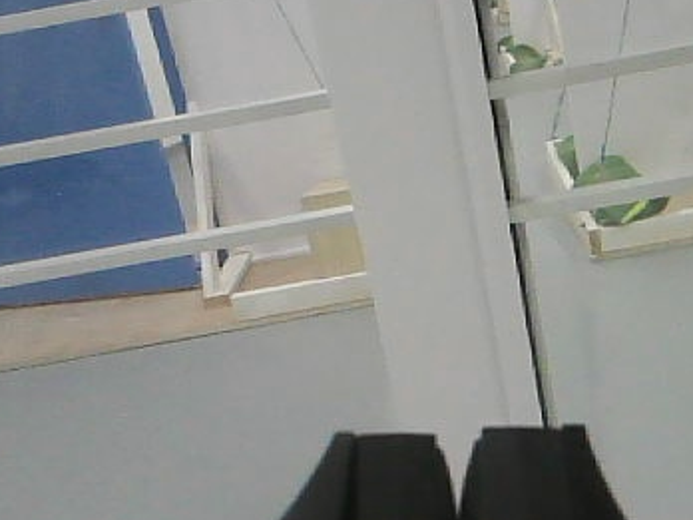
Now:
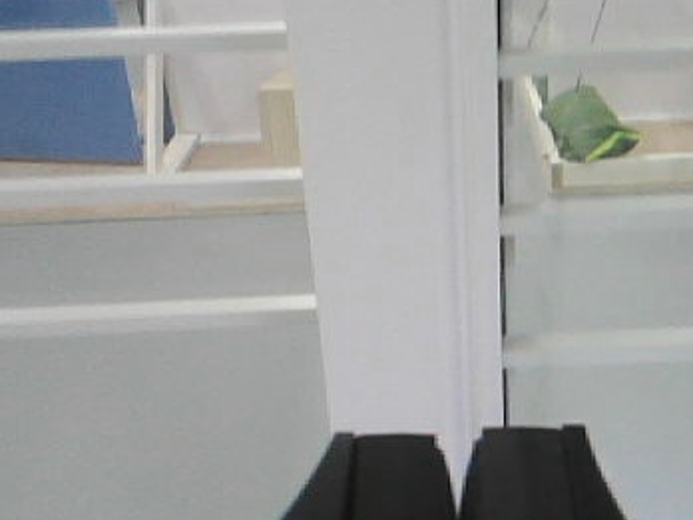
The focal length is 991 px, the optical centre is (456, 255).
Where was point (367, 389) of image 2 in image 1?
[403, 230]
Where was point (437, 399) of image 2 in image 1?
[461, 234]
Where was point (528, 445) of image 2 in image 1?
on the gripper
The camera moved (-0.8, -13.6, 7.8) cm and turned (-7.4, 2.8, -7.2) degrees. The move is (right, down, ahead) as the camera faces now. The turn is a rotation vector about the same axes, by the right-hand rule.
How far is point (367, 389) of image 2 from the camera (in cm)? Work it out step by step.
In image 1: (403, 230)
Lens distortion: small
Corrected for the turn = (403, 230) rotated by (7.4, -2.8, 7.2) degrees = (365, 91)
Disparity in y = 91 − 389 = -298 px
Pixels from centre = 91 − 255 = -164 px
Depth = (focal length × move down − pixels from centre × move ahead) ÷ disparity = (991 × (-13.6) − (-164) × 7.8) ÷ (-298) = (-13477.6 − (-1279.2)) ÷ (-298) = -12198.4 ÷ (-298) = 40.9 cm
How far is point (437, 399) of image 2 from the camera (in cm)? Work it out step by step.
In image 1: (461, 234)
Lens distortion: small
Corrected for the turn = (461, 234) rotated by (7.4, -2.8, 7.2) degrees = (423, 103)
Disparity in y = 103 − 399 = -296 px
Pixels from centre = 103 − 255 = -152 px
Depth = (focal length × move down − pixels from centre × move ahead) ÷ disparity = (991 × (-13.6) − (-152) × 7.8) ÷ (-296) = (-13477.6 − (-1185.6)) ÷ (-296) = -12292 ÷ (-296) = 41.5 cm
